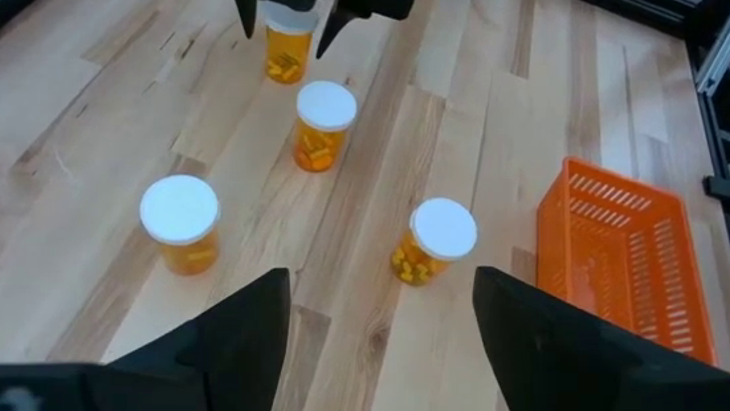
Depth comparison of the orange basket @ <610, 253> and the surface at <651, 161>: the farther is the surface at <651, 161>.
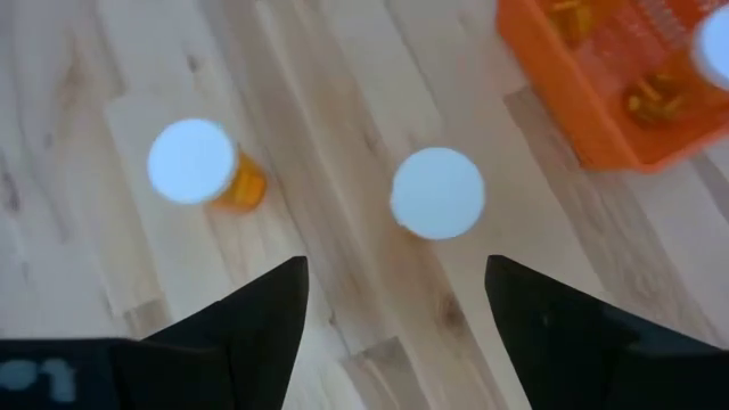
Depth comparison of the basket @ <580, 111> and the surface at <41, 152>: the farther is the surface at <41, 152>.
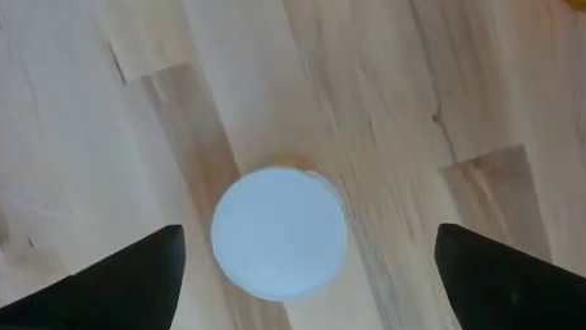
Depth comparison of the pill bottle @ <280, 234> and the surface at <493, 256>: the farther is the pill bottle @ <280, 234>.
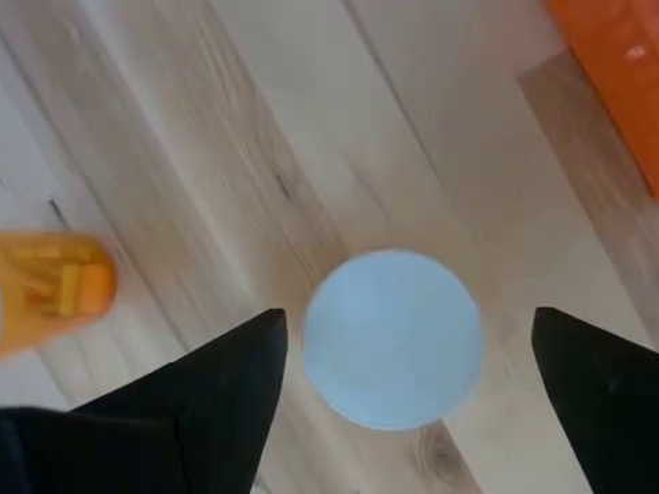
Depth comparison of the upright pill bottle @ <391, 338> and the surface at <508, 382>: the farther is the surface at <508, 382>.
